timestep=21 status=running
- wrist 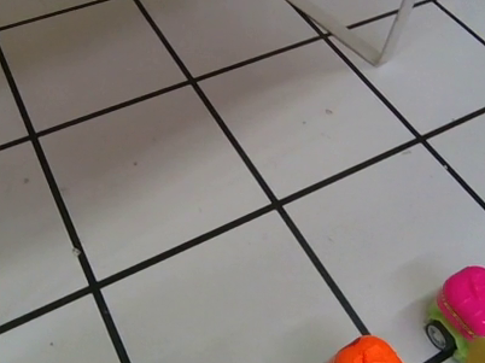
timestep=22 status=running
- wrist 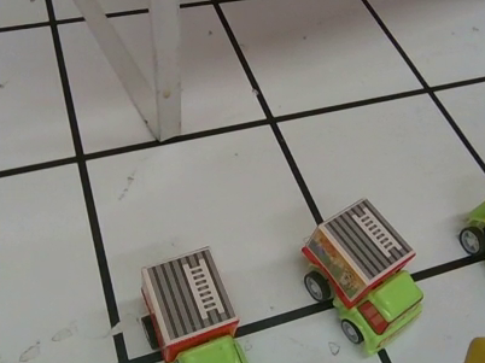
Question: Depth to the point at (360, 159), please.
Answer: Approx. 9.8 inches.

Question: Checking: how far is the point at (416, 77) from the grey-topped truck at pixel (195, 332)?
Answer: Approx. 8.3 inches.

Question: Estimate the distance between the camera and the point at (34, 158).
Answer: Approx. 8.8 inches.

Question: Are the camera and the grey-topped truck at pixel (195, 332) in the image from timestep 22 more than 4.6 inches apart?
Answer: Yes.

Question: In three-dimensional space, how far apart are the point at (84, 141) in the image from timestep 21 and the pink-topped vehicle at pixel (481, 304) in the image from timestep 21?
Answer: Approx. 8.3 inches.

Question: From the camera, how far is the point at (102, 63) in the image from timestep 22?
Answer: Approx. 10.3 inches.

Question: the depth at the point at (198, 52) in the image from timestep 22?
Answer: Approx. 10.9 inches.

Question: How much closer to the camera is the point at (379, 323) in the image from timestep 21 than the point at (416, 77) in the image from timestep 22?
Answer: 2.7 inches.

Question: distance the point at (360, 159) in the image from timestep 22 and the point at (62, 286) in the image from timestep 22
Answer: Approx. 6.1 inches.

